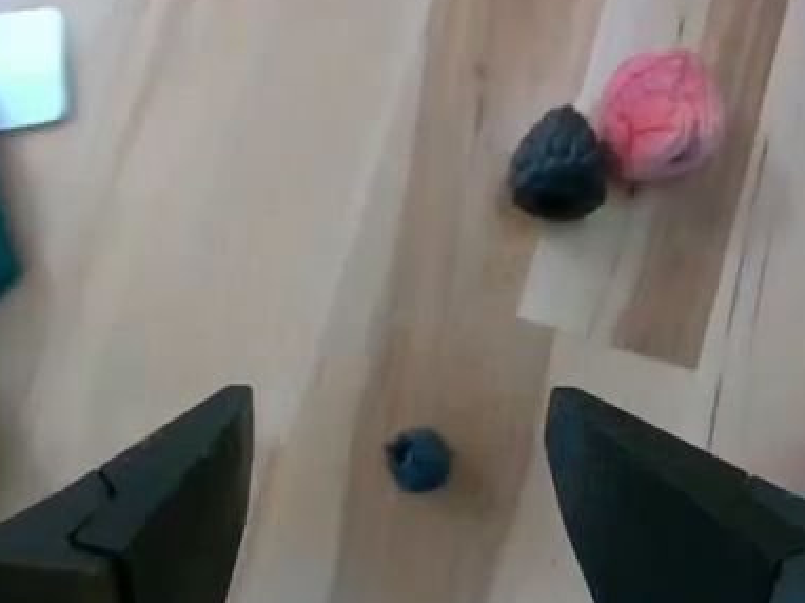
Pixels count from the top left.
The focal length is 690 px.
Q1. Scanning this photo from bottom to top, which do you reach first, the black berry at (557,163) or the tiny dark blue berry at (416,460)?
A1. the tiny dark blue berry

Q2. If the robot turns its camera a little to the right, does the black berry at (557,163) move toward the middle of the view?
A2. yes

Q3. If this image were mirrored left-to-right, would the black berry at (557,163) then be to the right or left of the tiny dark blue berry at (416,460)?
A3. left

